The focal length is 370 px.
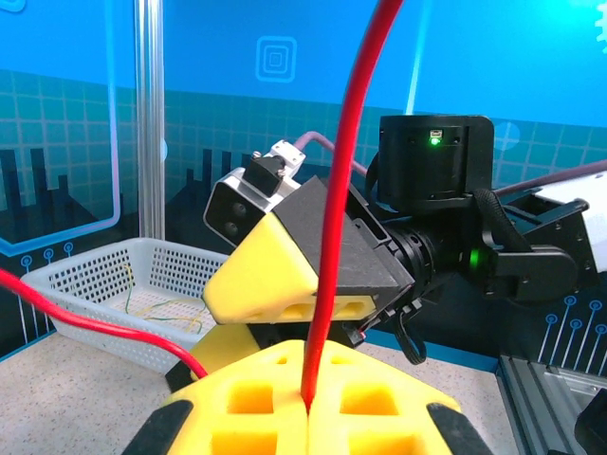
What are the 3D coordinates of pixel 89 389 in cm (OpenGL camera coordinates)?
(-28.6, -21.7, -48.9)

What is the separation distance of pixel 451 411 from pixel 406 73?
2.063ft

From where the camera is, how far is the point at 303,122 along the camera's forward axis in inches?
26.37

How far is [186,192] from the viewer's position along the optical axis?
30.57 inches

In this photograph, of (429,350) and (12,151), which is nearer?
(12,151)

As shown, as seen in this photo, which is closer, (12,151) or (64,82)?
(12,151)

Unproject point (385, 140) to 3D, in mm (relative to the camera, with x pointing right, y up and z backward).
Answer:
(51, 54, -230)

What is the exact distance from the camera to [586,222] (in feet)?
0.742

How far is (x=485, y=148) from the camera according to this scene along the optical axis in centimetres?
22.3

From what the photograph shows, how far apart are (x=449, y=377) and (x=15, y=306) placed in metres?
0.682

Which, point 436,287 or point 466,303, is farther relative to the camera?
point 466,303

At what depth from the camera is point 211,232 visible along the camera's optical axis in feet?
2.568

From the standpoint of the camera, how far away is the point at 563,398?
54.9 cm

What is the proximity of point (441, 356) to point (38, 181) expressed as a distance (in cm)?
72.5

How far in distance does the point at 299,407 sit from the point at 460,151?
0.193 m

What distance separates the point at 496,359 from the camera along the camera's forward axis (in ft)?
2.137

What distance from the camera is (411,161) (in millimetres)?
216

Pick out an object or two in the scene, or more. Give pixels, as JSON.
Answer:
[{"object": "red cable", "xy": [342, 191]}]
